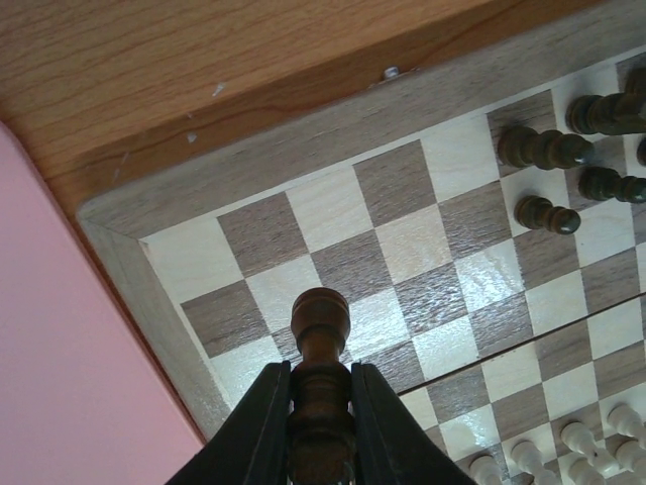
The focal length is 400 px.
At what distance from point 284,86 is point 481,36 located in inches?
3.73

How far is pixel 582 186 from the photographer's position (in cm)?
18.1

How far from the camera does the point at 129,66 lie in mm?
165

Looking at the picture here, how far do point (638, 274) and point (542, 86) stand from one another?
0.113 meters

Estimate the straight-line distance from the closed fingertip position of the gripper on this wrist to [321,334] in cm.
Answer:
1.4

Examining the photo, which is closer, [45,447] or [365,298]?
[365,298]

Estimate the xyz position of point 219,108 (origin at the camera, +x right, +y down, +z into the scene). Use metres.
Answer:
(-0.044, -0.060, 0.175)

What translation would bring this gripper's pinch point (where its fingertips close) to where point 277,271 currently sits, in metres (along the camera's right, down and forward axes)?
(-0.019, -0.023, 0.079)

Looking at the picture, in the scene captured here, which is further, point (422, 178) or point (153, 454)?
point (153, 454)

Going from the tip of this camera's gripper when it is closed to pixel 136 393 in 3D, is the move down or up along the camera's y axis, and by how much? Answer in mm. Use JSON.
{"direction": "down", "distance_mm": 44}

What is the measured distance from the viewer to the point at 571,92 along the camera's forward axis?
0.555 feet

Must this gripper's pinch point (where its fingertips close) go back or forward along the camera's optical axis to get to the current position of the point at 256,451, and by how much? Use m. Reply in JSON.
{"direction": "back", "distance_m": 0.039}

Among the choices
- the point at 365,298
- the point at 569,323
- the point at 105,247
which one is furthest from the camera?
the point at 569,323

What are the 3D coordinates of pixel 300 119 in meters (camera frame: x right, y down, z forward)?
(-0.008, -0.050, 0.158)

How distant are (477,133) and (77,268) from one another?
0.631 feet

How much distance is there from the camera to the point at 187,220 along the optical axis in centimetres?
16.3

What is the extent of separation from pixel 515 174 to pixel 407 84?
0.064m

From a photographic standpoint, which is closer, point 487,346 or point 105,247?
point 105,247

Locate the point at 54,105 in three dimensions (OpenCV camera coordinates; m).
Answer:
(-0.112, -0.059, 0.166)

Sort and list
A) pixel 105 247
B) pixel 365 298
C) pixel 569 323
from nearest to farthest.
1. pixel 105 247
2. pixel 365 298
3. pixel 569 323

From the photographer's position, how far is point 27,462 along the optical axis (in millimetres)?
210

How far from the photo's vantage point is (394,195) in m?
0.171

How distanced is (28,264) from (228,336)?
3.90 inches

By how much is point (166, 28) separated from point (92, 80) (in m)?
0.038

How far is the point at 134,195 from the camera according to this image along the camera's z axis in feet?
0.516

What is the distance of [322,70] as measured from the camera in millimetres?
176

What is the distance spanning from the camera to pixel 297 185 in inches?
6.48
